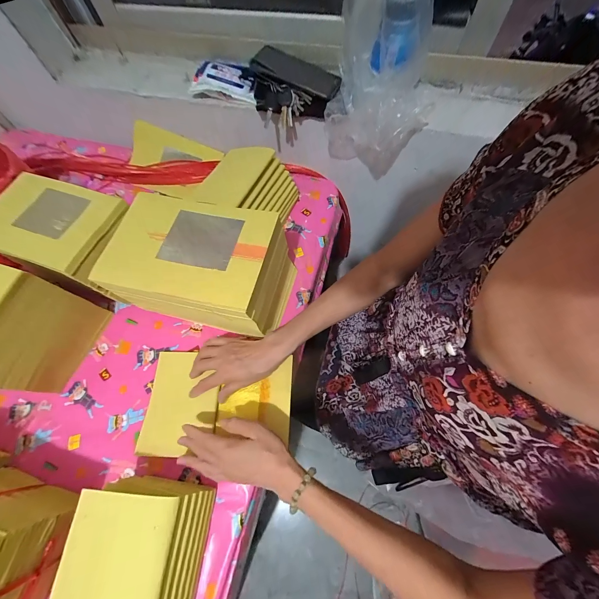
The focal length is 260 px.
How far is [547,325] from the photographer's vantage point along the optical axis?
0.157 m

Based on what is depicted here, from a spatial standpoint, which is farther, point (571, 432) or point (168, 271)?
point (168, 271)

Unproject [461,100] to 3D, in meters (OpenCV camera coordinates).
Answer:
(0.302, -0.371, 0.493)

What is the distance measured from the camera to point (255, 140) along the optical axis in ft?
2.228

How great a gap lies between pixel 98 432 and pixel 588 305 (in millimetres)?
607

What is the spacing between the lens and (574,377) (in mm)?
147

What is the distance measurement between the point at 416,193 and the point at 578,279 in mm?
511

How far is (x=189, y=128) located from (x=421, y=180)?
1.855 ft

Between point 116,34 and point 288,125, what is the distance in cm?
54.2

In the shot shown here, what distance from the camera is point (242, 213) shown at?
0.400 meters

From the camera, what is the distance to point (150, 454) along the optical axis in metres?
0.401

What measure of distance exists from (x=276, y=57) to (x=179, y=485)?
2.608 feet

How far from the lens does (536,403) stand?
0.568 ft

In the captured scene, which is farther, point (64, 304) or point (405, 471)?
point (405, 471)

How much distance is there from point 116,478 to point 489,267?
22.03 inches

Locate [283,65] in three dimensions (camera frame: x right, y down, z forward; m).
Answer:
(-0.034, -0.486, 0.550)

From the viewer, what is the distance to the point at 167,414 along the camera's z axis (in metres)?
0.428

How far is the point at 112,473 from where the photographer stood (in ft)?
1.339

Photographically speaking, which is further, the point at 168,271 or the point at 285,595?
the point at 285,595

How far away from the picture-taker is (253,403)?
0.436 metres

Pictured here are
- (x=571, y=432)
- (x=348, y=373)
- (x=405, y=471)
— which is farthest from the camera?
(x=348, y=373)

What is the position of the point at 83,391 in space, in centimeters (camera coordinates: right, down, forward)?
(-38.1, 16.1, 46.6)

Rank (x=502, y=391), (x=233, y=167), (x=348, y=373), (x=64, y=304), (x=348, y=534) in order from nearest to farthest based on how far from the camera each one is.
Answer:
(x=502, y=391) → (x=348, y=534) → (x=64, y=304) → (x=233, y=167) → (x=348, y=373)
